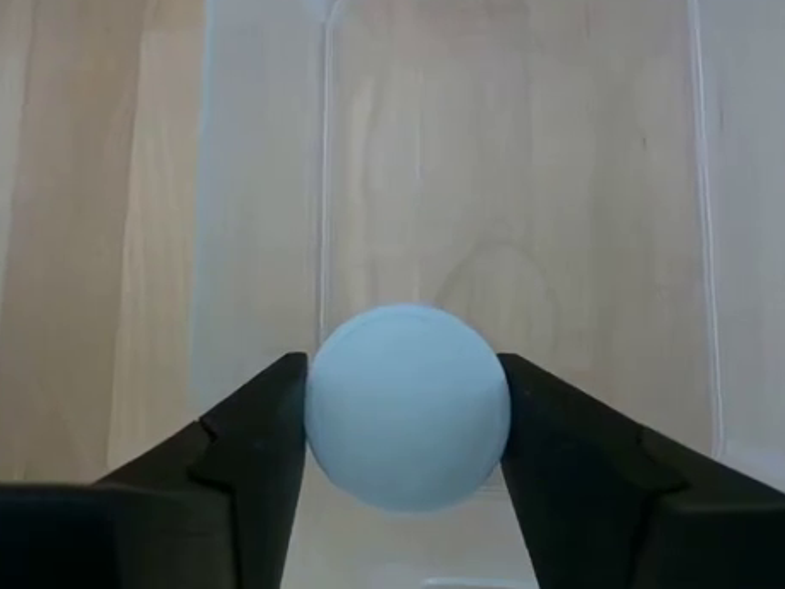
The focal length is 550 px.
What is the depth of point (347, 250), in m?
0.19
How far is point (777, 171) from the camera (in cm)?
17.1
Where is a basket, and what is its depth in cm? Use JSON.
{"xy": [697, 197], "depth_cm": 17.3}
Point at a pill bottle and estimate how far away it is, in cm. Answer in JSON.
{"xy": [408, 400], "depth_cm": 9.5}
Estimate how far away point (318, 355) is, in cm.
10.0
